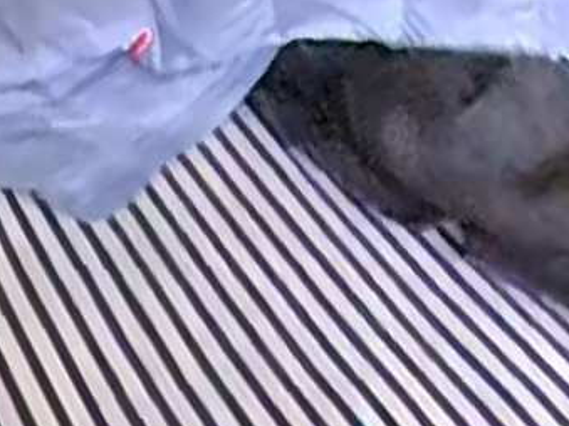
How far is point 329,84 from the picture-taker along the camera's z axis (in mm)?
932

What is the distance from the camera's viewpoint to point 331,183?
912 mm

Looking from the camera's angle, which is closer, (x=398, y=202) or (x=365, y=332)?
(x=365, y=332)

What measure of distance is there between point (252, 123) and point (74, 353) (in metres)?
0.26

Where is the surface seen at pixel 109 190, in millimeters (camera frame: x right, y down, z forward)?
(-125, -16, 878)

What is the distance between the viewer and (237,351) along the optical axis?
0.78 metres

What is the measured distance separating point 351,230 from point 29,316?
23.7cm

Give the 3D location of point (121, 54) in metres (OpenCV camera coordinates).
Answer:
(-0.126, -0.123, 0.944)

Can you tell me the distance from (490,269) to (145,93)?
0.29 m

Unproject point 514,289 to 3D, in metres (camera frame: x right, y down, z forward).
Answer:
(0.153, 0.050, 0.847)

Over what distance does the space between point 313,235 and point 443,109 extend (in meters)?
0.13

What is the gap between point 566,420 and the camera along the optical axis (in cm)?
76.2

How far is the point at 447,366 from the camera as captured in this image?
78.9 cm

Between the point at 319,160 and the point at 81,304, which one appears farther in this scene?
the point at 319,160

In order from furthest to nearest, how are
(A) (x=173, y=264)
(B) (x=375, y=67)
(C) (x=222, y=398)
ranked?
(B) (x=375, y=67), (A) (x=173, y=264), (C) (x=222, y=398)

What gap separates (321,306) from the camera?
81.4 cm

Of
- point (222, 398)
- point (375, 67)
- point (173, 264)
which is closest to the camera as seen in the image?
point (222, 398)

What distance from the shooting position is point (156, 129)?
928 millimetres

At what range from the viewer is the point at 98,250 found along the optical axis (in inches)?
32.77

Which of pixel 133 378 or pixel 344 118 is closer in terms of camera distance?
pixel 133 378

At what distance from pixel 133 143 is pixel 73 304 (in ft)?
0.55

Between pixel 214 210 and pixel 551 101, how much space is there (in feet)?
0.82

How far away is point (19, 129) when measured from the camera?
0.89 m
